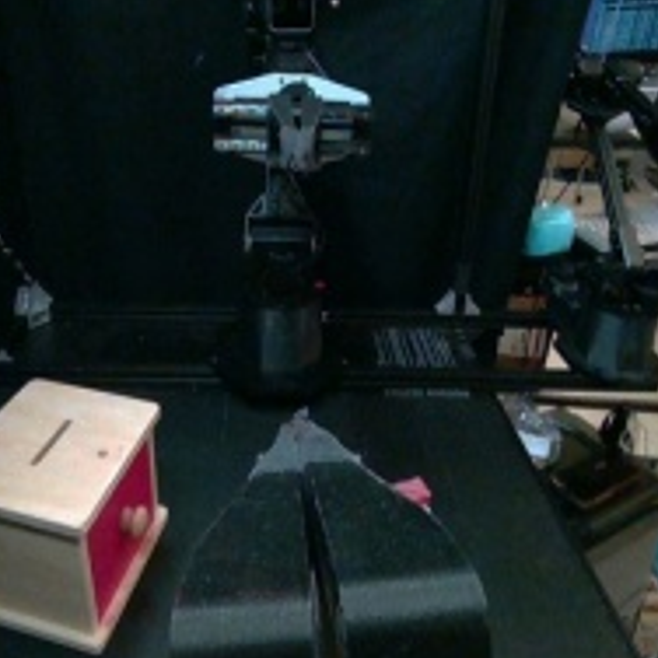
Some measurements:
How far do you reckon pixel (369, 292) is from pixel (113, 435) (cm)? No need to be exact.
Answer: 60 cm
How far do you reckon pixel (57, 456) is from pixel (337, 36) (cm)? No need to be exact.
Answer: 65 cm
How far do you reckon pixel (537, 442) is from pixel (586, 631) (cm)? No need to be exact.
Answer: 51 cm
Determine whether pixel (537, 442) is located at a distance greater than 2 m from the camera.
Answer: no
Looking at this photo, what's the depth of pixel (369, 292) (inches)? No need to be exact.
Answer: 39 in
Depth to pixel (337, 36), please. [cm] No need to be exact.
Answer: 87 cm
